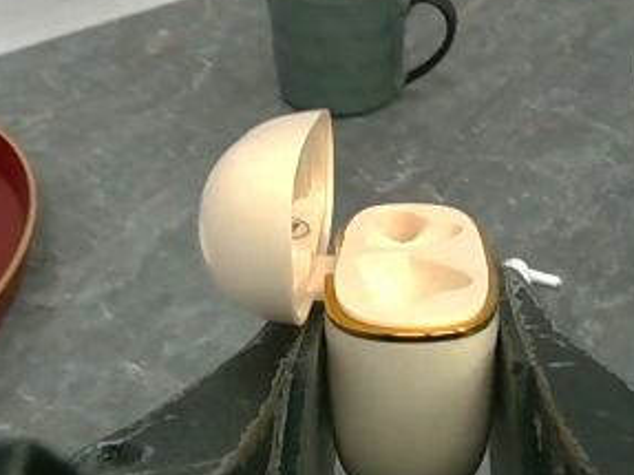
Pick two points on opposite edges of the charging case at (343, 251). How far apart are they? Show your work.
True size ≈ 5.1 cm
Opposite edges: (256, 126), (483, 450)
Size in pixels = √((483 − 256)² + (450 − 126)²) = 396 px
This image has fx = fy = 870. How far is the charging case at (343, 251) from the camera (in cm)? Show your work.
Depth = focal length × true size / size in pixels = 870 × 5.1 / 396 = 11.2 cm
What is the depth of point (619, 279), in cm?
45.3
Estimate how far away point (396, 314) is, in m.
0.10
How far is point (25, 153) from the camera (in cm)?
52.6
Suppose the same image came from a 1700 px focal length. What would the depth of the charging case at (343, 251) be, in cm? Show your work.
Depth = focal length × true size / size in pixels = 1700 × 5.1 / 396 = 21.9 cm
